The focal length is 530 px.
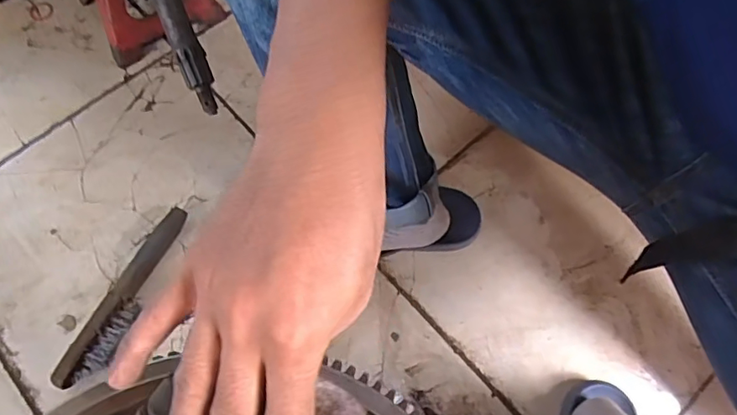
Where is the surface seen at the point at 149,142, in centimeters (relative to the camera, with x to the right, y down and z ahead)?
(-30.1, -9.0, 73.6)

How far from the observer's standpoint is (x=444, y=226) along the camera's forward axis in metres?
0.643

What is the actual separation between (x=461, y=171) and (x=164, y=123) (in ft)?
1.378

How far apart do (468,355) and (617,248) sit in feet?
0.784

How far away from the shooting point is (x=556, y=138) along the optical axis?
42.1 centimetres

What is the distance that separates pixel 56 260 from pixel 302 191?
1.967ft

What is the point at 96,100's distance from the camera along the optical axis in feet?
2.491

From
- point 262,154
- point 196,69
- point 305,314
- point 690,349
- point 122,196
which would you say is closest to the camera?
point 305,314

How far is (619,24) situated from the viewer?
38.3 centimetres

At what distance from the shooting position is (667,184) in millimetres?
390

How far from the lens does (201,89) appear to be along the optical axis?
0.523 meters

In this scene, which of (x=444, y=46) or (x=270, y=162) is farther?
(x=444, y=46)

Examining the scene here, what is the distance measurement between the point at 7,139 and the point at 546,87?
71.4 centimetres

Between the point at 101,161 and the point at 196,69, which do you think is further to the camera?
the point at 101,161

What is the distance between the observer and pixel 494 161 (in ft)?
2.413

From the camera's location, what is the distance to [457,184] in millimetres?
723

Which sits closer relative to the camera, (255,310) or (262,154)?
(255,310)

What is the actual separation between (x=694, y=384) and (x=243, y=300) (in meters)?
0.619

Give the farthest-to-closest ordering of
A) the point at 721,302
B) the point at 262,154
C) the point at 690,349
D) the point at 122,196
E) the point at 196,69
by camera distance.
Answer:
1. the point at 122,196
2. the point at 690,349
3. the point at 196,69
4. the point at 721,302
5. the point at 262,154

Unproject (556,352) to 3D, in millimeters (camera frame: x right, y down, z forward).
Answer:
(225, 174, 640)

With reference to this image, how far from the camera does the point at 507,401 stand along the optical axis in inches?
24.33

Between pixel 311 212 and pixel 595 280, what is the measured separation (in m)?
0.563

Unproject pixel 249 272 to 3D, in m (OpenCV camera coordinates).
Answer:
(-0.045, 0.025, 0.201)
